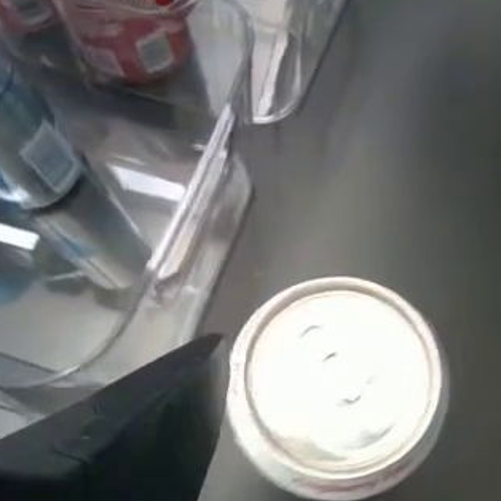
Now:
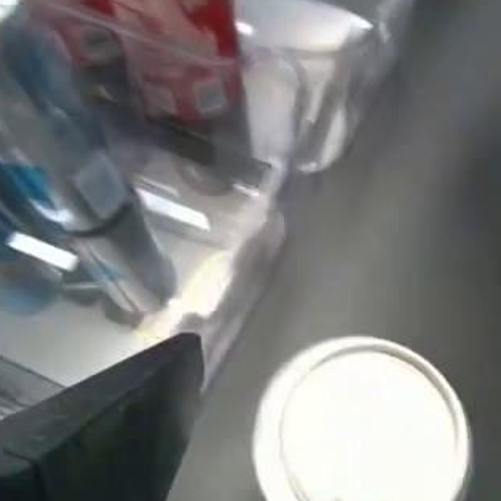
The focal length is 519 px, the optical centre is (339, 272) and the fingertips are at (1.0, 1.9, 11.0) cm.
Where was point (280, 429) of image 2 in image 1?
[245, 379]
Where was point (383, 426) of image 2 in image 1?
[354, 362]
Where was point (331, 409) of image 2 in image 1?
[299, 352]
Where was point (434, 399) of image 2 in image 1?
[401, 325]
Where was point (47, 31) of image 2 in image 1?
out of view
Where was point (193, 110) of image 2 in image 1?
[141, 71]
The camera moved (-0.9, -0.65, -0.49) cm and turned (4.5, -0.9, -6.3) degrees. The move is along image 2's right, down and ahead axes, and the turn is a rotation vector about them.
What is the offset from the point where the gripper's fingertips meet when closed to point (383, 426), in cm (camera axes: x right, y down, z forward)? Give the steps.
In image 1: (354, 362)
Lens distortion: small
Corrected for the turn = (354, 362) rotated by (-4.5, 0.9, 6.3) degrees = (350, 406)
Disparity in x = 350 - 383 = -33 px
Pixels from centre = 350 - 339 = 11 px
Depth = (focal length * move right - pixels from centre * move ahead) / disparity = (519 * (-0.9) - 11 * (-0.49)) / (-33) = (-467.1 - (-5.39)) / (-33) = -461.71 / (-33) = 14.0 cm
Right of the camera = (x - centre x) * depth / focal length = (383 - 339) * 14.0 / 519 = 1.2 cm
Down from the camera = (y - centre y) * depth / focal length = (426 - 272) * 14.0 / 519 = 4.2 cm
From the fingertips = (right, down, depth) - fingertips = (1.2, 4.2, 14.0) - (1.0, 1.9, 11.0) = (0.2, 2.3, 3.0) cm
Would closing now pinch that exact spot? no
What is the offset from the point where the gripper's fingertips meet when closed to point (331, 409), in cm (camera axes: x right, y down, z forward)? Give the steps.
In image 1: (299, 352)
Lens distortion: small
Corrected for the turn = (299, 352) rotated by (-4.5, 0.9, 6.3) degrees = (296, 390)
Disparity in x = 296 - 331 = -35 px
Pixels from centre = 296 - 339 = -43 px
Depth = (focal length * move right - pixels from centre * move ahead) / disparity = (519 * (-0.9) - (-43) * (-0.49)) / (-35) = (-467.1 - 21.07) / (-35) = -488.17 / (-35) = 13.9 cm
Right of the camera = (x - centre x) * depth / focal length = (331 - 339) * 13.9 / 519 = -0.2 cm
Down from the camera = (y - centre y) * depth / focal length = (409 - 272) * 13.9 / 519 = 3.7 cm
From the fingertips = (right, down, depth) - fingertips = (-0.2, 3.7, 13.9) - (1.0, 1.9, 11.0) = (-1.2, 1.8, 2.9) cm
Would closing now pinch that exact spot? no
